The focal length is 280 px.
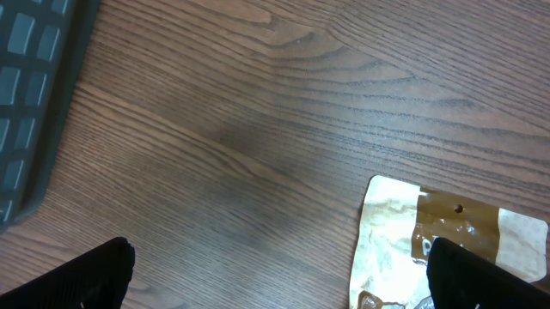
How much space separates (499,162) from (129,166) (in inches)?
13.24

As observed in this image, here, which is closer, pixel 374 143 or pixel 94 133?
pixel 374 143

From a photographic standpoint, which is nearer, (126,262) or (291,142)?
(126,262)

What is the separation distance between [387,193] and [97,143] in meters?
0.276

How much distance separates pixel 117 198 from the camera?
0.894ft

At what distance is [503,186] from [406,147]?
9.0 centimetres

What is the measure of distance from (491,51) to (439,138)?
8.3 cm

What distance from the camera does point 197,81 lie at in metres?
0.255

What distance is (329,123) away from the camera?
248 mm

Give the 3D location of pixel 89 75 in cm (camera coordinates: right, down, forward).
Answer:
(-17.7, -7.7, 26.3)

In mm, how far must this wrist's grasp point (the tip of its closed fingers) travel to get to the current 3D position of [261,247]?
178

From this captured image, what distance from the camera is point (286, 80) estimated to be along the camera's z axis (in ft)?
0.813

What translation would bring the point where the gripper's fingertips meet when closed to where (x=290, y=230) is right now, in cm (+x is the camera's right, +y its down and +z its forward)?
(1.4, 3.6, 16.5)

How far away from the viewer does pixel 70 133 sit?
0.270 meters

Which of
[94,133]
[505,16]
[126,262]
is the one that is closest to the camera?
[126,262]

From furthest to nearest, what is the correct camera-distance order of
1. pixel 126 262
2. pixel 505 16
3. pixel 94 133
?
pixel 94 133 → pixel 505 16 → pixel 126 262

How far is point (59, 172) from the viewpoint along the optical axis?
0.903 ft

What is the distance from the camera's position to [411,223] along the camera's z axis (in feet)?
0.794

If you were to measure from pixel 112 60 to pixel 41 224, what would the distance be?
183mm

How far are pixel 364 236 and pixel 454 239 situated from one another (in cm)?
7.5

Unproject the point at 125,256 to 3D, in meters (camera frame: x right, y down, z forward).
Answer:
(-0.049, 0.033, 0.090)

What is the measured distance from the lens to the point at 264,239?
0.263 m

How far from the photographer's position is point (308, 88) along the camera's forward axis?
247 millimetres

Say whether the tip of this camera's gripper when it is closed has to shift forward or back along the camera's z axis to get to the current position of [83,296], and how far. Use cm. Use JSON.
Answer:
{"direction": "back", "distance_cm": 2.3}

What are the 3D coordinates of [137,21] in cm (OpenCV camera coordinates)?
(-12.7, -12.4, 25.4)

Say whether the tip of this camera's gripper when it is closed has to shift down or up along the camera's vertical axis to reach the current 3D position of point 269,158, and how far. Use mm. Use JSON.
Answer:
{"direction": "up", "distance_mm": 31}
